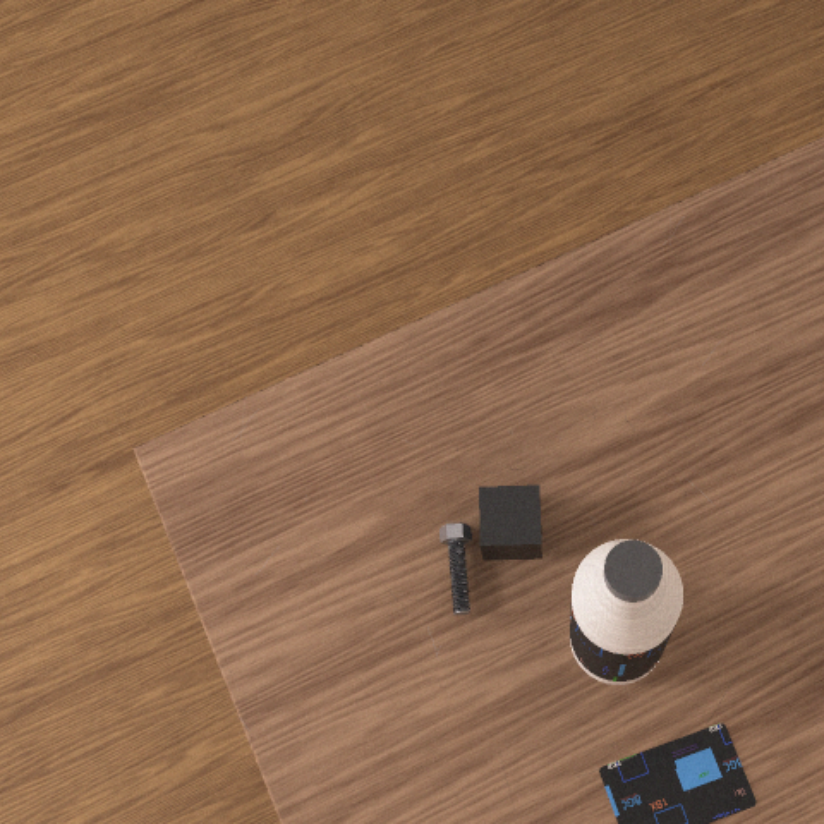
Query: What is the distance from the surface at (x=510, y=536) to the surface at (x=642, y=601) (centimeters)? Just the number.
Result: 16.6
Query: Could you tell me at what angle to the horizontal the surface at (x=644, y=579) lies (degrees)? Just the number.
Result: 1
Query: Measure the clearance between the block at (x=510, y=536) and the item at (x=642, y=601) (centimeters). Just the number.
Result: 4.1
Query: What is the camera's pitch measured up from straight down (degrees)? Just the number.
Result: 22
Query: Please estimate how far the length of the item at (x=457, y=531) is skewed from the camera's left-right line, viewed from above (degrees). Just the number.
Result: 86
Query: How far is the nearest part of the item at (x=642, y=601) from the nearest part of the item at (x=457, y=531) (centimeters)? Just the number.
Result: 6.6
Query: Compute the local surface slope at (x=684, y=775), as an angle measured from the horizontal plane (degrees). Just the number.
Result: 0
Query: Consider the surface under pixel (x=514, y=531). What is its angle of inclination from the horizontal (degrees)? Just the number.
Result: 0
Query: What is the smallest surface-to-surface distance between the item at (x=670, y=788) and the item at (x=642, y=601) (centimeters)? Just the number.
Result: 4.2
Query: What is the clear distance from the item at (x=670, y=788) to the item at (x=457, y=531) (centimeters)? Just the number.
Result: 12.8
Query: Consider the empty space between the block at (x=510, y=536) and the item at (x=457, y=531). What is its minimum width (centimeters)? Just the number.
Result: 0.7
